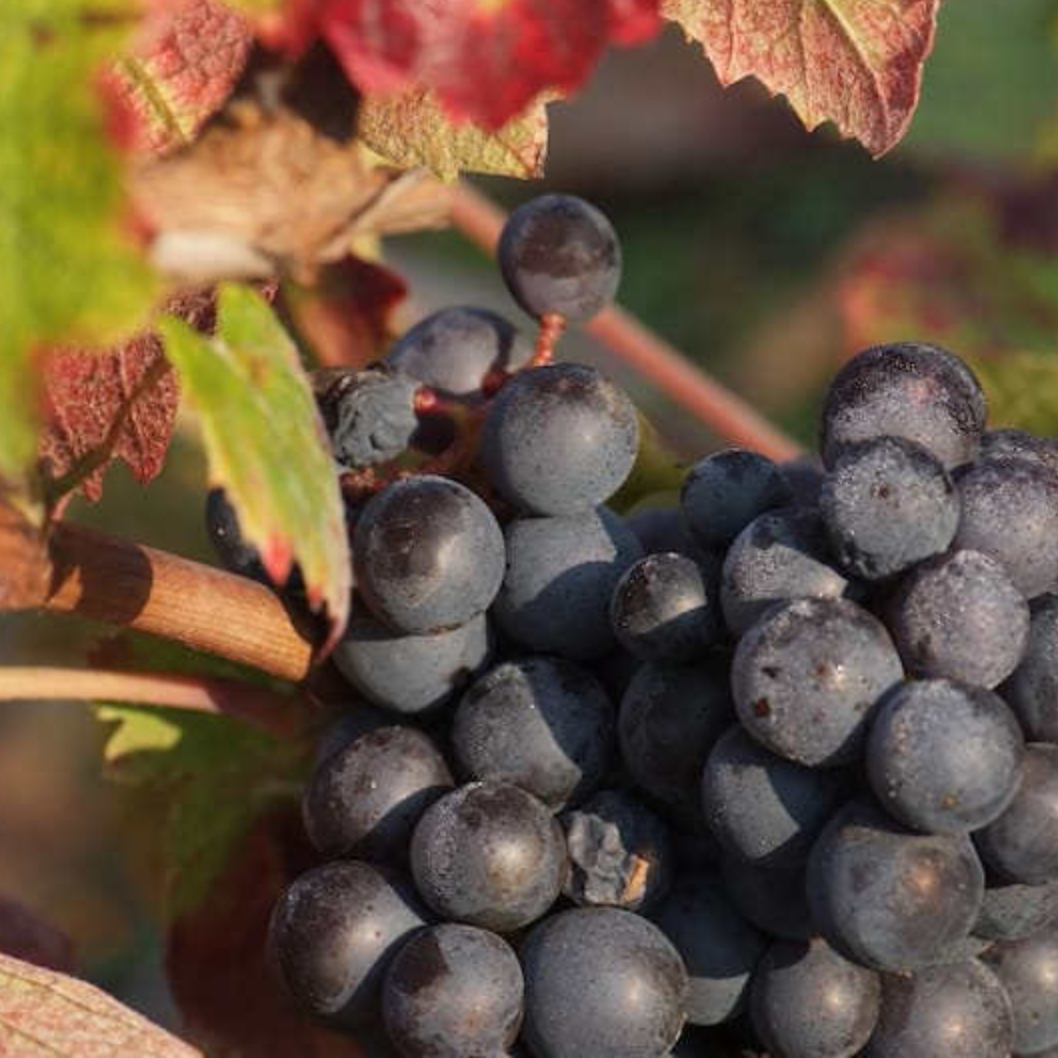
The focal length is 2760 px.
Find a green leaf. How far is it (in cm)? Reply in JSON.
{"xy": [269, 443], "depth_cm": 19.6}
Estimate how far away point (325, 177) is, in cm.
20.1
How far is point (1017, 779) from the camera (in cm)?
20.2
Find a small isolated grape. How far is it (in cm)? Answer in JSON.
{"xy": [561, 257], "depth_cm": 23.3}
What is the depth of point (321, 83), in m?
0.199
